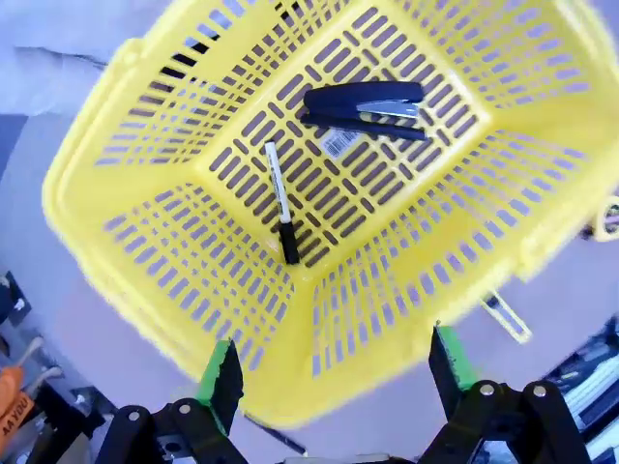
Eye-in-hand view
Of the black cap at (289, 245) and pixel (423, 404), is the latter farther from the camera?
Yes.
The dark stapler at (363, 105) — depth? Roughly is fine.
Approx. 31 centimeters.
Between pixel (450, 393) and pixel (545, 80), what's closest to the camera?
Pixel (450, 393).
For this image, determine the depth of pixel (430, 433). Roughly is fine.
Approx. 47 centimeters.
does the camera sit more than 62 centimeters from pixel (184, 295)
No.
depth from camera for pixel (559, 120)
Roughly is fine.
Approx. 22 centimeters.
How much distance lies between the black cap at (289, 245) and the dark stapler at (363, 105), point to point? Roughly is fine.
Approx. 16 centimeters.
